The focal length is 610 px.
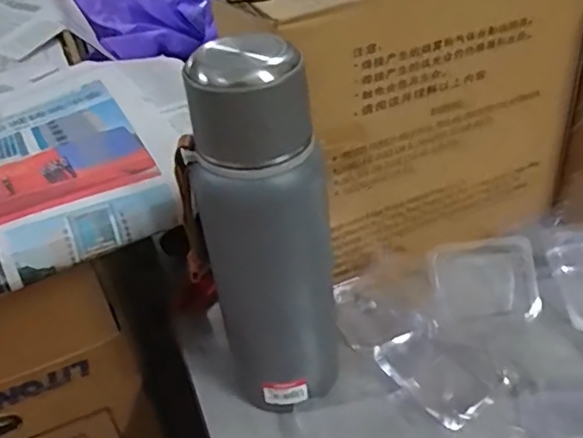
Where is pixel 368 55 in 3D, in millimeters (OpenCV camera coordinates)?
(53, -114, 420)

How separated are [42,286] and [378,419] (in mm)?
277

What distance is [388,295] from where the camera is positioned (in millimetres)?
522

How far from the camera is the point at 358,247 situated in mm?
529

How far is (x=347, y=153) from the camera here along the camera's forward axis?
0.463 meters

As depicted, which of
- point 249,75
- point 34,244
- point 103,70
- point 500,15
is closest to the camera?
point 249,75

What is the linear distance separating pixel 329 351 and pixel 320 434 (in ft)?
0.202

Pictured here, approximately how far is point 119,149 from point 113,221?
94mm

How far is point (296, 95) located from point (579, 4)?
0.293 metres

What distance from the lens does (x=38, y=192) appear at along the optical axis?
0.425m

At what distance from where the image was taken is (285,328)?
437 millimetres

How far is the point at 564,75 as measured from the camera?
51.3 centimetres

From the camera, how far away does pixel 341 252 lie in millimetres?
524

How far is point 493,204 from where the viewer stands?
1.862 ft

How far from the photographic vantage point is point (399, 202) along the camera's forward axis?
0.519 metres

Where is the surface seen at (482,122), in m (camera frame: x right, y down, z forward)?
(0.162, -0.081, 0.507)

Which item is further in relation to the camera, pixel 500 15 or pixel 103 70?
pixel 103 70

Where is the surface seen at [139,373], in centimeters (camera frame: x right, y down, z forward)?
(-15.0, 15.2, 60.6)

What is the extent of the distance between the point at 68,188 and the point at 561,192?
0.453 m

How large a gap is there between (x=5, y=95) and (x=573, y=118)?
1.801 ft

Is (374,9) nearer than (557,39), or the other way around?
(374,9)

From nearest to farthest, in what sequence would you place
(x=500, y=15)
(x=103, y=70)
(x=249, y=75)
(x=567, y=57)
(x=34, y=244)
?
(x=249, y=75) → (x=34, y=244) → (x=500, y=15) → (x=567, y=57) → (x=103, y=70)

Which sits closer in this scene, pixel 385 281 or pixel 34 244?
pixel 34 244
